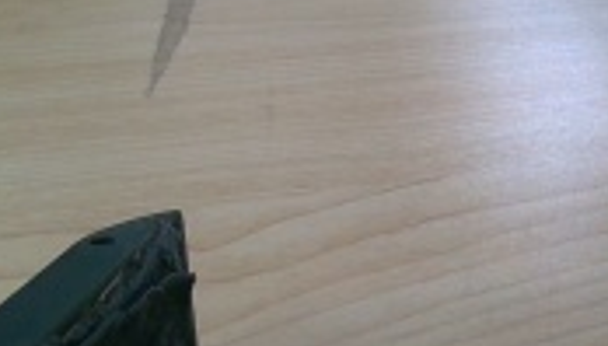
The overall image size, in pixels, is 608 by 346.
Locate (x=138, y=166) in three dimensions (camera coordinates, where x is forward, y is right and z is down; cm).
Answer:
(20.5, -4.1, -0.1)

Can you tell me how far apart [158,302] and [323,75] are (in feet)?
0.480

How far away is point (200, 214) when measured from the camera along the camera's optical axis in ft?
0.612

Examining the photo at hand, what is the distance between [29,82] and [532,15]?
0.506ft

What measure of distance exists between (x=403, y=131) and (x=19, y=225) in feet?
0.315

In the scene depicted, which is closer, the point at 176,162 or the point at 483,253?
the point at 483,253

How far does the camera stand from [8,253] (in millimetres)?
187

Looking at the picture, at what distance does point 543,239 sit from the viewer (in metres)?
0.162

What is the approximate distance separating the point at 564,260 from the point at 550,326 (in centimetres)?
1.9

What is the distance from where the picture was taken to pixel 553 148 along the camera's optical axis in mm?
186

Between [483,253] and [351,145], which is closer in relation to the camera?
[483,253]

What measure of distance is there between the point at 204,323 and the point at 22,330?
0.089 m

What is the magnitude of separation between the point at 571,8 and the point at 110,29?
14.9 cm

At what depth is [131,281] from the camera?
0.086 meters

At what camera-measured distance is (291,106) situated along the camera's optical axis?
0.216 metres

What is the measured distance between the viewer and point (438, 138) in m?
0.196

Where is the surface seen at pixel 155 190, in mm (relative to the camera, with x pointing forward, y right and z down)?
(197, -35, 5)

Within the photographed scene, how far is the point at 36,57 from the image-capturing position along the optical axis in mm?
256

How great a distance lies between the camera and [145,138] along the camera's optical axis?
214 millimetres

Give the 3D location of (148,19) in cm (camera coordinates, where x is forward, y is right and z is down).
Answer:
(26.6, -4.9, -5.0)
